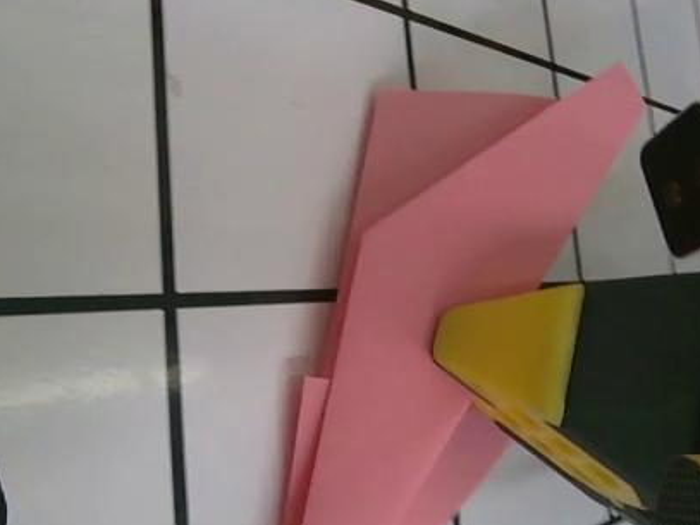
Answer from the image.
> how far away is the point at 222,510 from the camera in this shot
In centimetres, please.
16.9
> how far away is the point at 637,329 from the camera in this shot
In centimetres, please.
16.5
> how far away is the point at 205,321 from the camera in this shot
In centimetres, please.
17.2
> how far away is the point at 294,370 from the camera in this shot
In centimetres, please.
19.0
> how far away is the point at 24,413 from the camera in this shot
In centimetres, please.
14.0
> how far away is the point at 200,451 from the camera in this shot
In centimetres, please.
16.6
